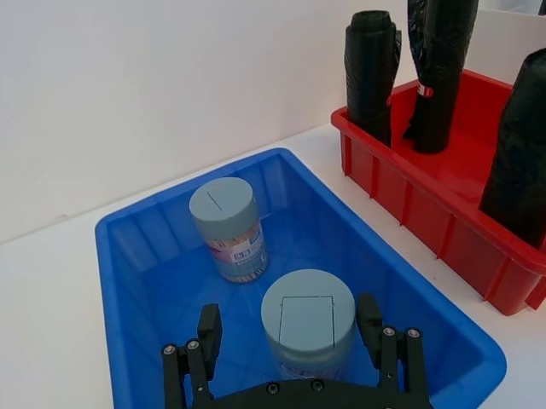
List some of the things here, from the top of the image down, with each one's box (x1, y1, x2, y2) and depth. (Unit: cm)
1. black plastic bag roll: [404, 0, 479, 153], 30.5 cm
2. black plastic bag roll: [345, 10, 401, 147], 27.5 cm
3. black plastic bag roll: [480, 49, 546, 247], 19.8 cm
4. red plastic bin: [331, 71, 546, 315], 24.5 cm
5. blue plastic bin: [96, 149, 506, 409], 30.9 cm
6. plastic jar with grey lid: [189, 177, 267, 283], 23.9 cm
7. plastic jar with grey lid: [261, 269, 355, 379], 16.9 cm

